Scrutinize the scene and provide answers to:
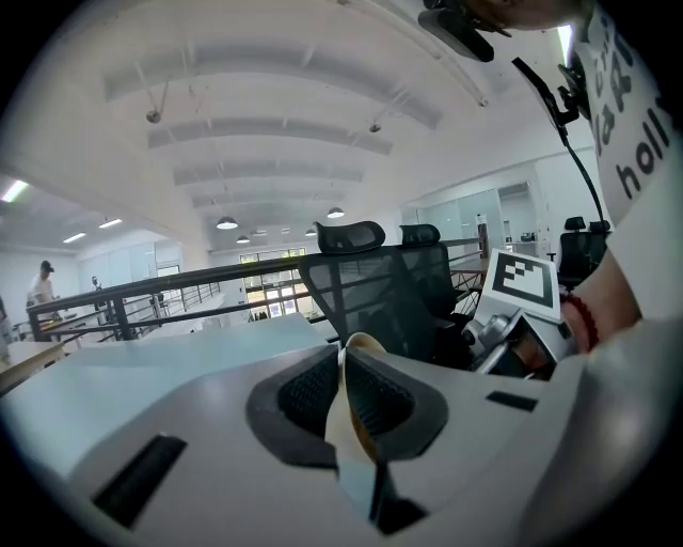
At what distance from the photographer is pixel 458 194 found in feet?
11.88

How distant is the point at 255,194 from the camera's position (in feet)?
13.89

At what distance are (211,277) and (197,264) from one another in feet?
18.44

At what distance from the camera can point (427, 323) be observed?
0.58 meters

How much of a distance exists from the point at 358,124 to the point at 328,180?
193.2 cm

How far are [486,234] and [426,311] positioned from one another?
271.0 cm

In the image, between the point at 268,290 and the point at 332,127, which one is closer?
the point at 332,127

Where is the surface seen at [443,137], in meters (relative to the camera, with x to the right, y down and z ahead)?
(2.094, -2.693, 2.424)

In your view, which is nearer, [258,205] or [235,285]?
[258,205]

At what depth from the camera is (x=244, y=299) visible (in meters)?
5.99

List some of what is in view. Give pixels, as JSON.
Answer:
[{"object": "dark railing", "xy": [160, 293]}]

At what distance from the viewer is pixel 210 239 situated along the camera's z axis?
5.12 meters

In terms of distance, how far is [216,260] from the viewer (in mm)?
5629

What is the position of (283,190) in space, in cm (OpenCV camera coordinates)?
(-172.1, -232.2, 439.0)

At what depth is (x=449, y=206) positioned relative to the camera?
4032 millimetres

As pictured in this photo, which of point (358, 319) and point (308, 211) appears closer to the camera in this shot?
point (358, 319)

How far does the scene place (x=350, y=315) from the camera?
1.540ft

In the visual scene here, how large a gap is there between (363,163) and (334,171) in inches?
32.66
